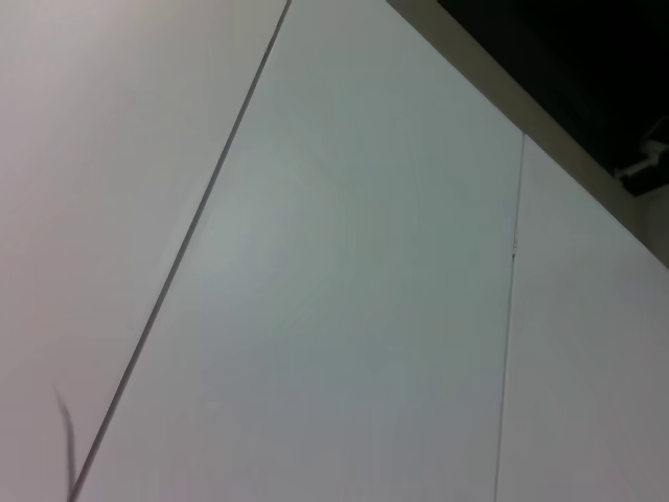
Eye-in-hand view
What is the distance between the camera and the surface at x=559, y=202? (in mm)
Roughly 875 mm.
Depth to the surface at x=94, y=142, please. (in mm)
Around 456 mm.
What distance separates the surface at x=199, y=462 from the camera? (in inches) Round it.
Its depth is about 18 in.
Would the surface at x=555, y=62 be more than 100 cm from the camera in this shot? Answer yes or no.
yes
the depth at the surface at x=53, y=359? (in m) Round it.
Roughly 0.40 m.
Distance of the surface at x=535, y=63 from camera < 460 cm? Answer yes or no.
yes
